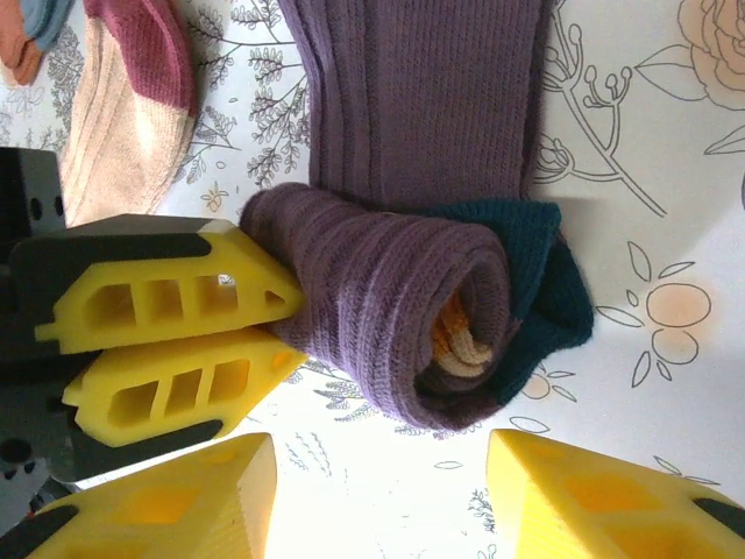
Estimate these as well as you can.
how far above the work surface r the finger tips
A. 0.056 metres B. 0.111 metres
A.
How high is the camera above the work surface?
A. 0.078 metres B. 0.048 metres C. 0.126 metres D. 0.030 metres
C.
